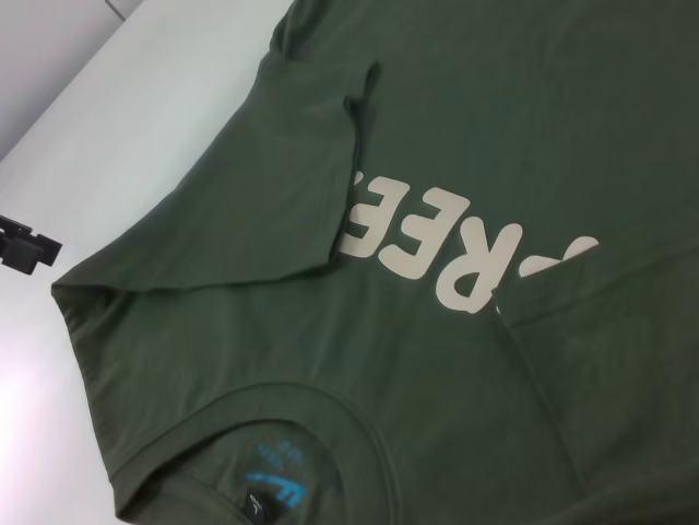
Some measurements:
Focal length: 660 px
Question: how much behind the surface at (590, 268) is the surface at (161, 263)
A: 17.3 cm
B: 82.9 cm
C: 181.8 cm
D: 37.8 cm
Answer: A

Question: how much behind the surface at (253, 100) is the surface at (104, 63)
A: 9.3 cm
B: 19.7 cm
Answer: B

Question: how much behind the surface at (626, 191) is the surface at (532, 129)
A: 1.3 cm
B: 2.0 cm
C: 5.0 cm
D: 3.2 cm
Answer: C

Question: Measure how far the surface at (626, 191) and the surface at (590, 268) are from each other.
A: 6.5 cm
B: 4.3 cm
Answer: B

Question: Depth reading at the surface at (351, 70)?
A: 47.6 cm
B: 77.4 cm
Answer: A

